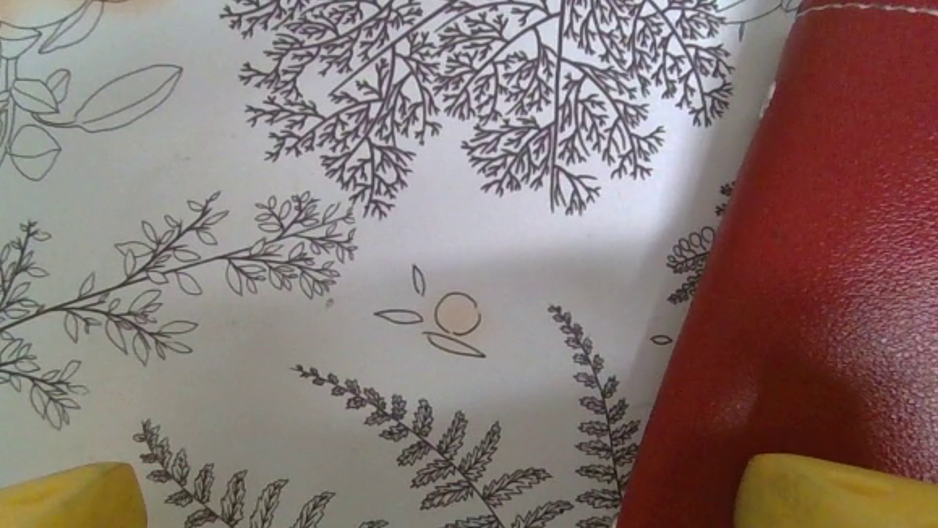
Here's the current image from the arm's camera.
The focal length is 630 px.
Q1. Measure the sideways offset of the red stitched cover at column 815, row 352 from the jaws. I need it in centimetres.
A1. Right: 5.2 cm.

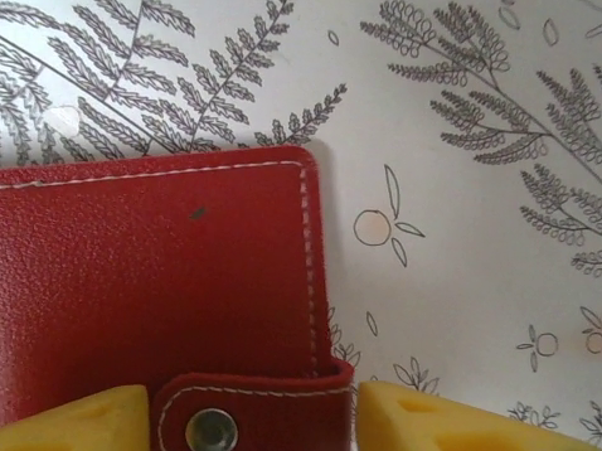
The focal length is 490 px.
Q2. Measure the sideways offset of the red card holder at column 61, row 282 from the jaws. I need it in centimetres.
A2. Left: 3.5 cm.

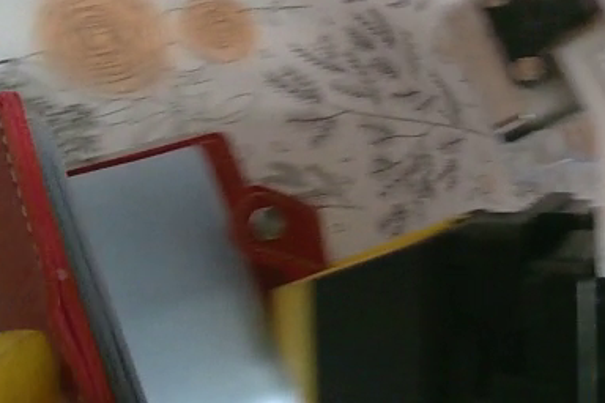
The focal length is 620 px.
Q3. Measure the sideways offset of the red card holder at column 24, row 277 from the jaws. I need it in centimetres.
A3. Left: 6.2 cm.

